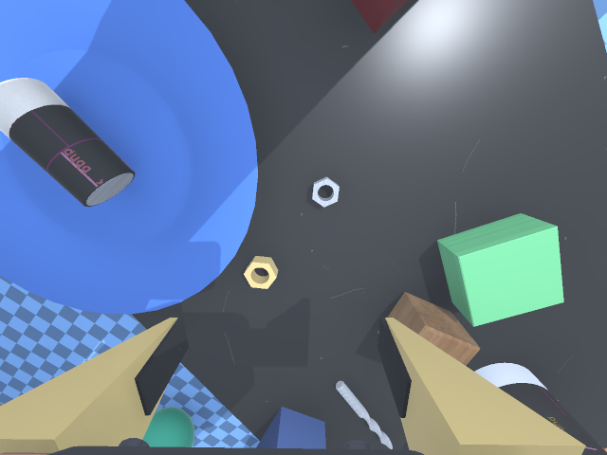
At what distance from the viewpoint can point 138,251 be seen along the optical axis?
0.146 metres

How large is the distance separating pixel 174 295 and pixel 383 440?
0.181m

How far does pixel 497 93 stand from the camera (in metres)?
0.122

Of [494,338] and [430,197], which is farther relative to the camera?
[494,338]

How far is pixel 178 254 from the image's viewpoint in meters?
0.141

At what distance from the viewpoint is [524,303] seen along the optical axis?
0.431 feet

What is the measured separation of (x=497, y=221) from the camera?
14.0cm

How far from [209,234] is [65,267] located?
0.085m

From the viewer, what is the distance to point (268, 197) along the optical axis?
14.1 cm

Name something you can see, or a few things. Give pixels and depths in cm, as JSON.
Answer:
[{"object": "block", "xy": [435, 327], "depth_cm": 13.0}, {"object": "ball", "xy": [170, 428], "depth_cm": 17.1}, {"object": "battery", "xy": [61, 141], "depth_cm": 10.7}, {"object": "plate", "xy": [156, 126], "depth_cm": 12.7}, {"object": "nut", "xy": [258, 279], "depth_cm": 15.2}]

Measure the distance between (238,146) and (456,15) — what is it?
0.110 metres

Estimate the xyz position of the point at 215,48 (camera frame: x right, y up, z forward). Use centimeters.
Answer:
(-3.5, 7.1, 10.5)

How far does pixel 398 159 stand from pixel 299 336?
0.123 m

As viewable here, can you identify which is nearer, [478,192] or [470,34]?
[470,34]

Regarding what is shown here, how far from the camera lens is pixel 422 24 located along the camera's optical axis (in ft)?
0.374

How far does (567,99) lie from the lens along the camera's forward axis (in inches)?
4.80

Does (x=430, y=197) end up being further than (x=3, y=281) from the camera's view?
No

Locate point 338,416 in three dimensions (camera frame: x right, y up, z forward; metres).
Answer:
(0.025, -0.139, 0.192)
